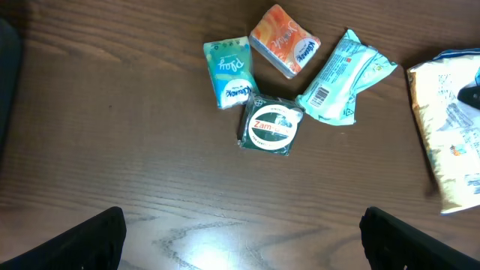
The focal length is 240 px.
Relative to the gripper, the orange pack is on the right.
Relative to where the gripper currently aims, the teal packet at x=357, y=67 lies 13.8 cm to the right and 1.8 cm up.
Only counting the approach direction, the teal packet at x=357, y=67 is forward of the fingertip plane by 22.5 cm.
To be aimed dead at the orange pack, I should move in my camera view up.
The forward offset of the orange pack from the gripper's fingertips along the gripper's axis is 23.0 cm.
